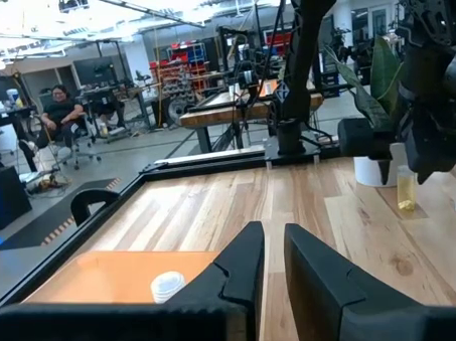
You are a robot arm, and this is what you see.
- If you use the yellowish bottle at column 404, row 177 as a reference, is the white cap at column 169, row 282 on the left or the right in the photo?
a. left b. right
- a.
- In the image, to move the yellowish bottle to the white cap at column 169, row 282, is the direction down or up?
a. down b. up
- a.
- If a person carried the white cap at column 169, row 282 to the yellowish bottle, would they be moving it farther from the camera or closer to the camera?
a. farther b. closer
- a.
